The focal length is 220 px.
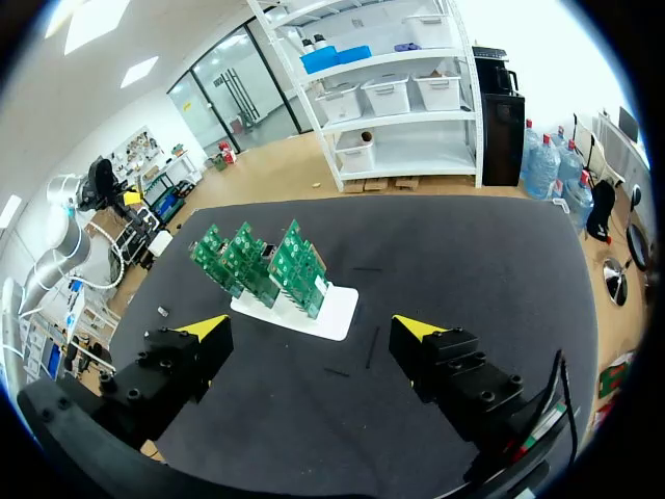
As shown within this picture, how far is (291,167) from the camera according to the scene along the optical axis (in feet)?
8.118

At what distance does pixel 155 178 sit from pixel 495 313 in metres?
4.347

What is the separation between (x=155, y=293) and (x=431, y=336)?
2.335 ft

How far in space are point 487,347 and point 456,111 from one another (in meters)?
1.344

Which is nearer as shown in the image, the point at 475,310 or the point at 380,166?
the point at 475,310

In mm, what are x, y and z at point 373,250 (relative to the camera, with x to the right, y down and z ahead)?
(88, 12, 349)

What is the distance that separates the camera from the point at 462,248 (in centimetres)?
28.1

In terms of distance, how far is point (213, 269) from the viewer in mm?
299

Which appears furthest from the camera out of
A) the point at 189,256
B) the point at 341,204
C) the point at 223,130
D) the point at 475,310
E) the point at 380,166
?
the point at 223,130

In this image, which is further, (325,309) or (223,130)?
(223,130)

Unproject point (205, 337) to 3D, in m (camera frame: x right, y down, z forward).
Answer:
(-0.046, 0.038, 0.074)

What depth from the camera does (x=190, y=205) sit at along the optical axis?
3112 mm

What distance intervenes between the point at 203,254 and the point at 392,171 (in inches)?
58.05

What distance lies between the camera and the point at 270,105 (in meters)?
3.041

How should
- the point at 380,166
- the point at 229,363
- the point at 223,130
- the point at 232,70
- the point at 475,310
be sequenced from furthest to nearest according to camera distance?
the point at 223,130
the point at 232,70
the point at 380,166
the point at 229,363
the point at 475,310

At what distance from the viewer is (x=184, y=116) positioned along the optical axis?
339.4 cm

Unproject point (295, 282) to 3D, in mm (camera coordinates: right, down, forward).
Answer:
(-25, 43, 233)

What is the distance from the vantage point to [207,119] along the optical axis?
3.421 metres

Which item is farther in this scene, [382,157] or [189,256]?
[382,157]

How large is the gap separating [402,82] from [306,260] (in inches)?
50.71

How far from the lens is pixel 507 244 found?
246 mm

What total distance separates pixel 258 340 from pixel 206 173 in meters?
4.764

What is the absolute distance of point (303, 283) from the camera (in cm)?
24.7
